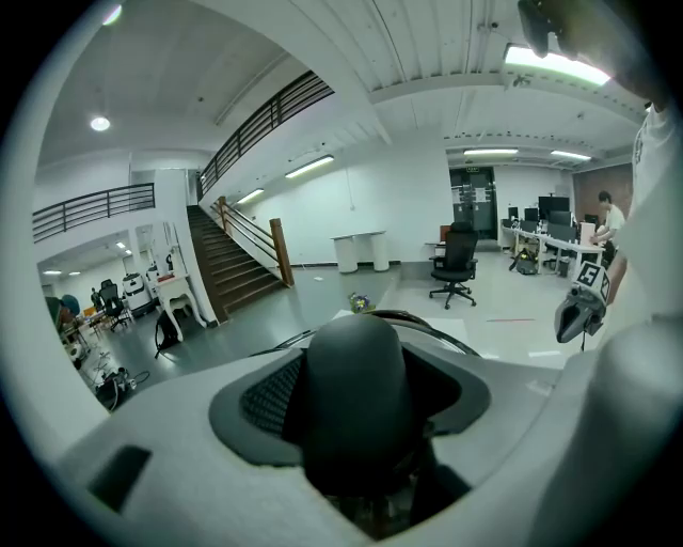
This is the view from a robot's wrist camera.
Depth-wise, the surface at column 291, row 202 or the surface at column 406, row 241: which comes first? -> the surface at column 406, row 241
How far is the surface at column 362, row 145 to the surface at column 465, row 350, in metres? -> roughly 3.73 meters
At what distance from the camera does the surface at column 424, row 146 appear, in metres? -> roughly 2.33 meters
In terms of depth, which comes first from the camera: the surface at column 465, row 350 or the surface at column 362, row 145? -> the surface at column 465, row 350
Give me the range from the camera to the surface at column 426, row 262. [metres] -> roughly 2.97 meters
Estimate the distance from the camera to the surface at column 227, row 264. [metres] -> roughly 2.73 meters
